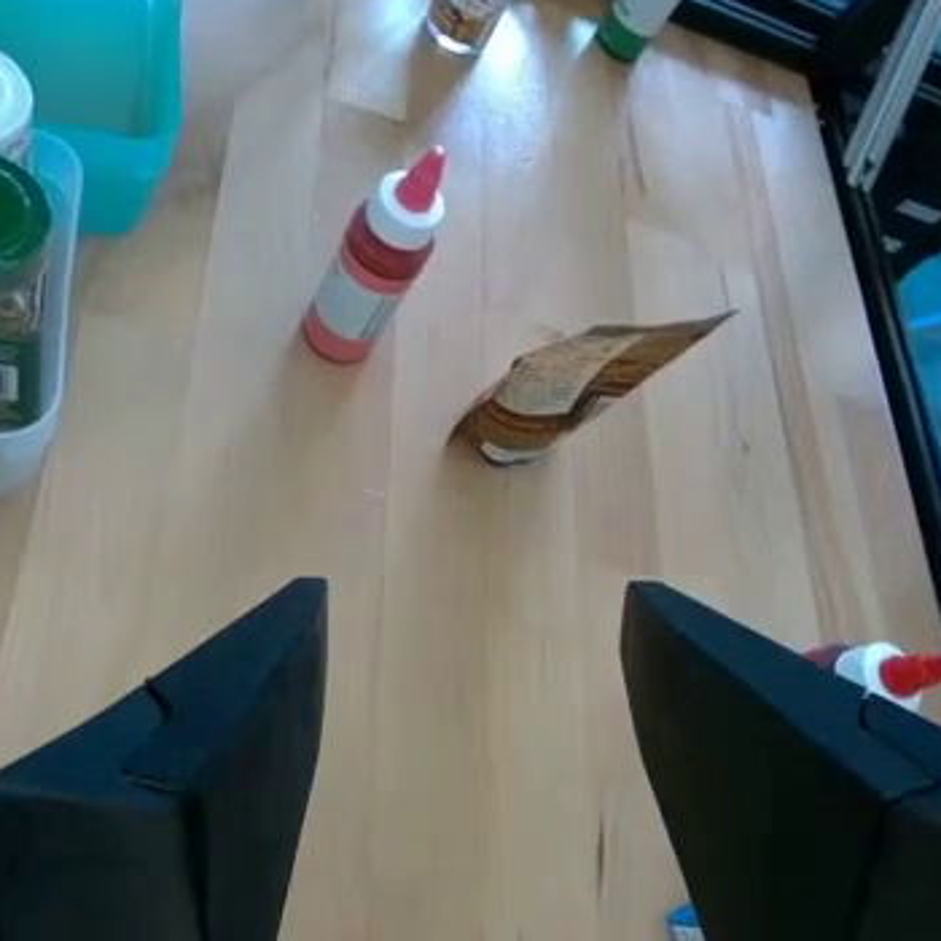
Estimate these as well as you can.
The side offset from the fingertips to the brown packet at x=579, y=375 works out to 6 cm to the right.
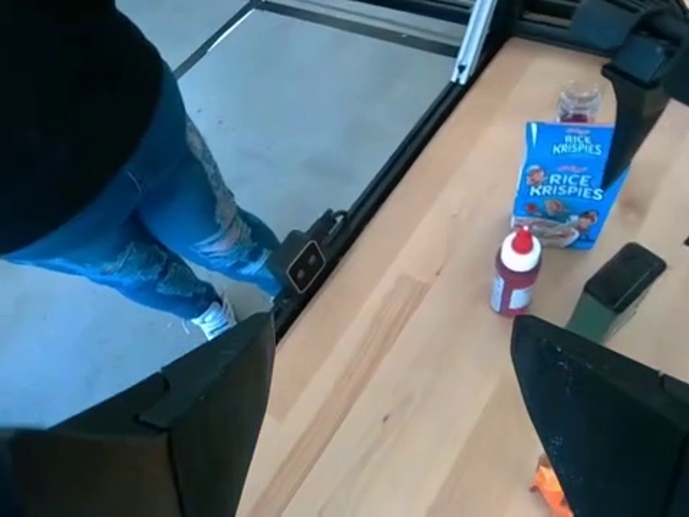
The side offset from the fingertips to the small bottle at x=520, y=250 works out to 11 cm to the right.
